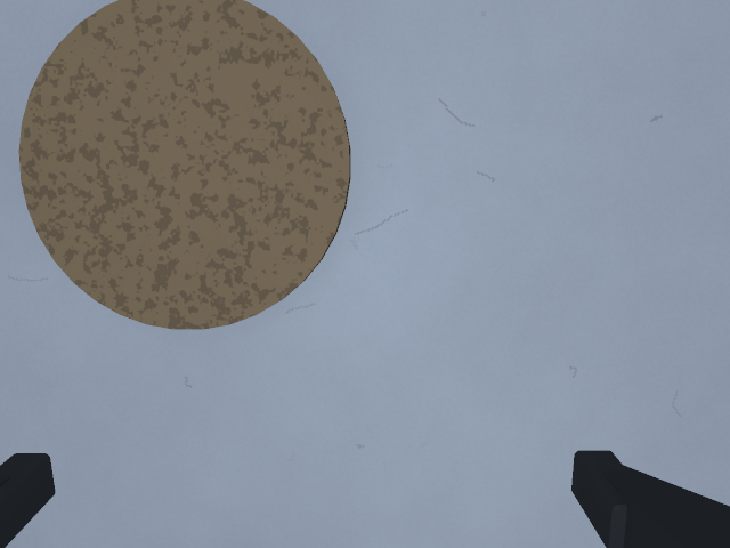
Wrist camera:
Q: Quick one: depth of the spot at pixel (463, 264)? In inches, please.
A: Its depth is about 5.6 in.
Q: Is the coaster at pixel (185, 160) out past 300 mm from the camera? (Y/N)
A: N
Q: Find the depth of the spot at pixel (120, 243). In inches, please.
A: 5.7 in from the camera.
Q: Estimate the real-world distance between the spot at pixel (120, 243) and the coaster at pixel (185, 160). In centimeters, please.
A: About 2.9 cm apart.
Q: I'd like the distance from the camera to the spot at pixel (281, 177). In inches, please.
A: I'd estimate 5.5 in.
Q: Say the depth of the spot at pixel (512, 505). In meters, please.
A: Roughly 0.149 m.
